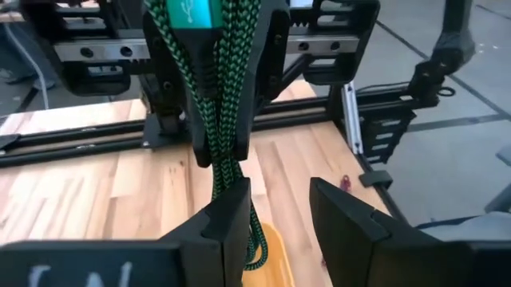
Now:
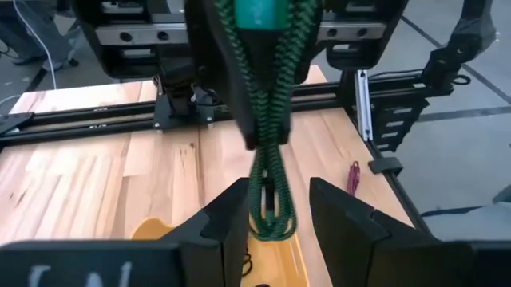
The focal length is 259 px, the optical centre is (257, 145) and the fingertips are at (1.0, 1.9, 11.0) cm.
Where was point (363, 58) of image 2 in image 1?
[340, 72]
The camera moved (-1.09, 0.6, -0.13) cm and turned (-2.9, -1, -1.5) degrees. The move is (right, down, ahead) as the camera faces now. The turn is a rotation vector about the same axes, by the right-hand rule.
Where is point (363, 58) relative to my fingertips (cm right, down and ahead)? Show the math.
In image 1: (340, 72)
Lens distortion: small
Without the rotation = (340, 72) rotated by (2.9, 1, 1.5) degrees = (348, 59)
Parallax in x = 348 - 363 = -15 px
Pixels from centre = 348 - 257 = 91 px
Depth = (focal length · move right - pixels from centre · move ahead) / parallax = (259 · (-1.09) - 91 · (-0.13)) / (-15) = (-282.31 - (-11.83)) / (-15) = -270.48 / (-15) = 18.0 cm
Right of the camera = (x - centre x) · depth / focal length = (363 - 257) · 18.0 / 259 = 7.4 cm
Down from the camera = (y - centre y) · depth / focal length = (58 - 145) · 18.0 / 259 = -6.0 cm
Offset = (right, down, depth) - fingertips = (7.4, -6.0, 18.0) - (1.0, 1.9, 11.0) = (6.4, -7.9, 7.0) cm
Would closing now pinch that exact spot? no
